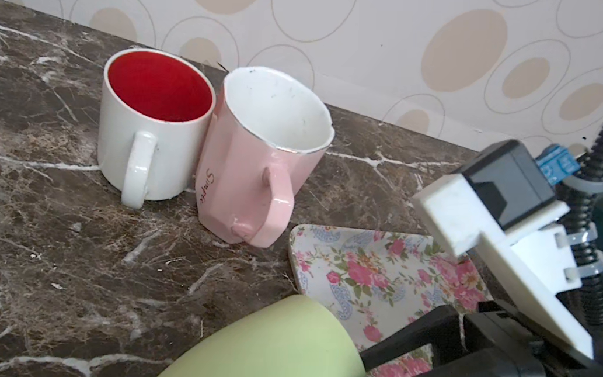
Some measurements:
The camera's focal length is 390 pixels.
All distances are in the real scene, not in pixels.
Between the spot at pixel (128, 149) and the spot at pixel (533, 270), what's the distance? A rough figure will do. Say it as you would aloud.

twenty-five centimetres

Looking at this photo, what's the depth of the spot at pixel (517, 362)? A rough figure will do. Say it as you would aloud.

seventeen centimetres

Farther one, the spot at pixel (451, 30) or the spot at pixel (533, 270)?

the spot at pixel (451, 30)

Please tell me the depth of the spot at pixel (476, 362) as seen from the camera. A rough figure will do. Say it as you would aloud.

eighteen centimetres

Do you think the spot at pixel (140, 232) or the spot at pixel (234, 118) is closer to the camera?

the spot at pixel (234, 118)

